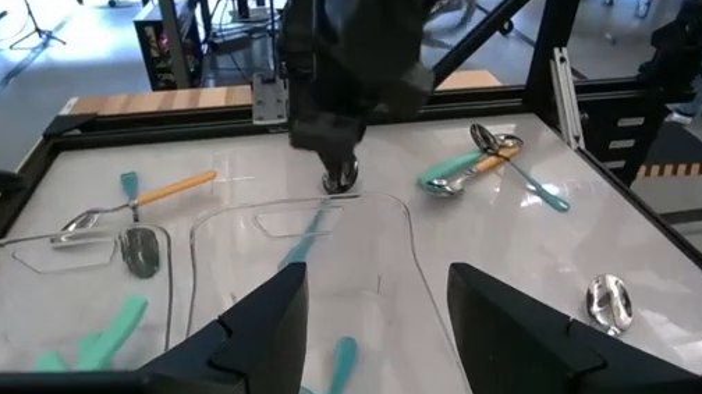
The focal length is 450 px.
<question>What's the camera's distance to pixel (435, 117)? No need to be exact. Tell me briefly.</question>
<answer>The camera depth at pixel (435, 117) is 70 cm.</answer>
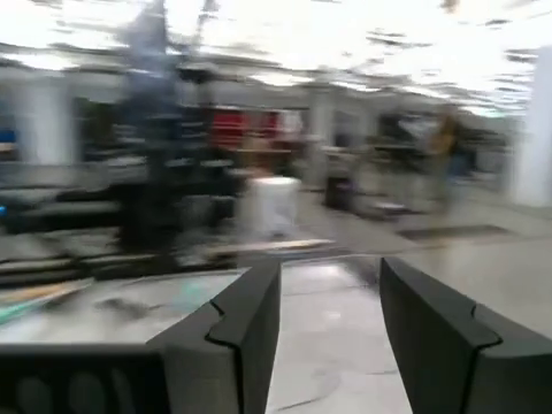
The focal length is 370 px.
<question>What's the camera's distance to pixel (522, 205)? No need to be exact. Tell me briefly.</question>
<answer>The camera depth at pixel (522, 205) is 381 cm.</answer>
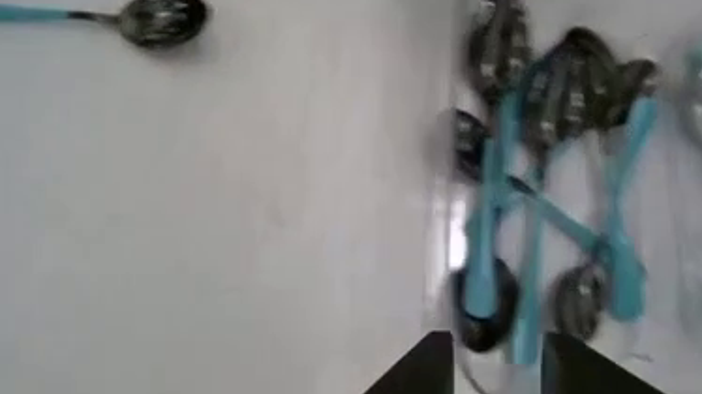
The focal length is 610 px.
<question>What's the camera's distance to pixel (85, 143)? No need to be exact. Tell me briefly.</question>
<answer>The camera depth at pixel (85, 143) is 37 cm.</answer>
